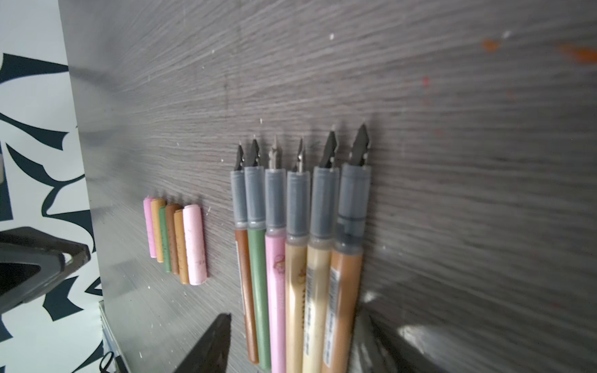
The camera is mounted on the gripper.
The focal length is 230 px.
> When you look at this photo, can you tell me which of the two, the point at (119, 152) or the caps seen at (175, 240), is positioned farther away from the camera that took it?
the point at (119, 152)
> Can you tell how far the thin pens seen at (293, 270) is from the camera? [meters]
0.102 m
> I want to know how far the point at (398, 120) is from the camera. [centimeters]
7.8 cm
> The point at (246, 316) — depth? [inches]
5.2 in
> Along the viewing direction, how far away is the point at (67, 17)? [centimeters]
45.2 cm
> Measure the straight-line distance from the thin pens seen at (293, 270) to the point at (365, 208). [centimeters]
4.2 cm
